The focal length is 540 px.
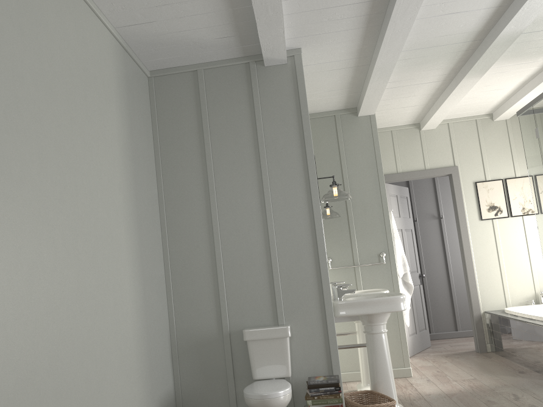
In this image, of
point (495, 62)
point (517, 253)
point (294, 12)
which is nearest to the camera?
point (294, 12)

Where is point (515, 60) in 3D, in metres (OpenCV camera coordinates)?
(2.14, -1.26, 4.90)

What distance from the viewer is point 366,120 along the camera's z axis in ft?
18.9

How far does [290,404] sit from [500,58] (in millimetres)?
3402

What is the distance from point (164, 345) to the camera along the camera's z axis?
368 centimetres

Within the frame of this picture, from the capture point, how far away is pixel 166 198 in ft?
13.1

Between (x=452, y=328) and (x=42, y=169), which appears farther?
(x=452, y=328)

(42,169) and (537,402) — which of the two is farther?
(537,402)

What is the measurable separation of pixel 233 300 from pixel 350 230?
82.8 inches

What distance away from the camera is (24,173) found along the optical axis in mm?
2028

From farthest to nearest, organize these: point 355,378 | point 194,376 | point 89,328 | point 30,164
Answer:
point 355,378
point 194,376
point 89,328
point 30,164

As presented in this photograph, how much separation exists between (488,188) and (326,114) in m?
2.27

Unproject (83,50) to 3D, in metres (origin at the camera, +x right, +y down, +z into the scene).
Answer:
(-1.00, -0.81, 2.81)

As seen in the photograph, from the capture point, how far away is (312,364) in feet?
12.4

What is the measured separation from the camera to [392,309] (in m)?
3.94

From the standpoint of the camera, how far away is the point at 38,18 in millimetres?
2315

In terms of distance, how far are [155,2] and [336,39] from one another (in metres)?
1.42

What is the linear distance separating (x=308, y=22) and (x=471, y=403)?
10.2 ft

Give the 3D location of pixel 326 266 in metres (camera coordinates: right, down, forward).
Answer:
(0.39, 0.45, 3.83)

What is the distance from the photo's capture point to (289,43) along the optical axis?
3.93m

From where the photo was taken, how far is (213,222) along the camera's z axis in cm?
392

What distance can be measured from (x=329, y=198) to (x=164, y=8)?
170 cm

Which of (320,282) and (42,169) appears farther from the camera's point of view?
(320,282)
